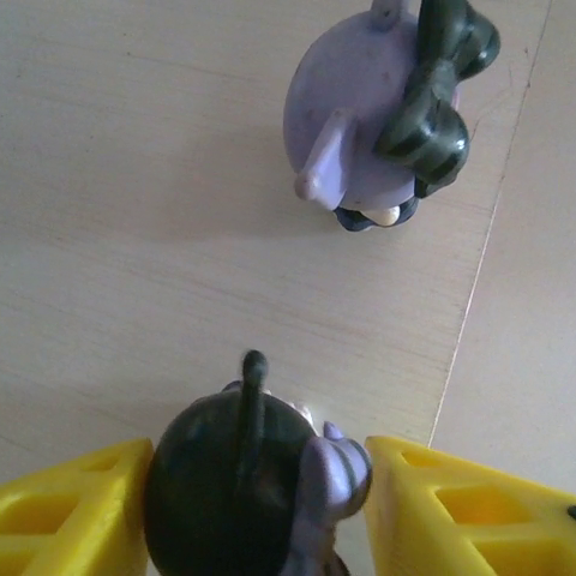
How far is it, along the gripper's heading, from the fingertips to the dark purple-and-white figurine at 377,137 in centimeters?
1.0
gripper has to go right for the dark purple-and-white figurine at 377,137? Write 1 for yes and 0 for no.
1
